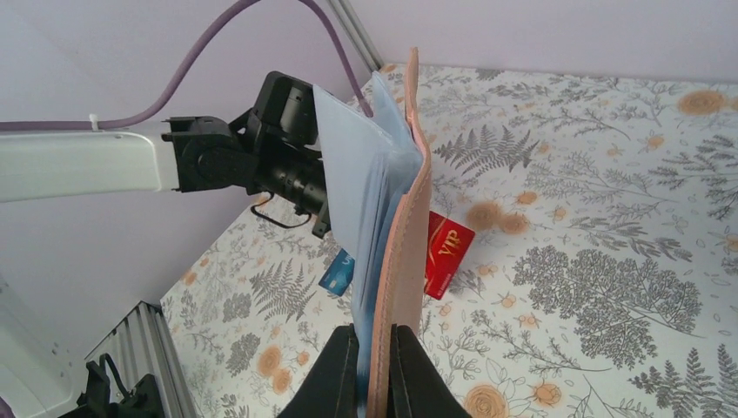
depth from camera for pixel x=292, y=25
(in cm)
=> about 75.5 cm
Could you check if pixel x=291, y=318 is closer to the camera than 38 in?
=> yes
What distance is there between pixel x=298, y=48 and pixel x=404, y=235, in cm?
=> about 78.7 cm
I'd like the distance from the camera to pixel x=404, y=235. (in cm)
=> about 9.1 cm
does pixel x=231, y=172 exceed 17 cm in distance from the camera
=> yes
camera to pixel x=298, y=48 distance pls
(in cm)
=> about 77.8 cm
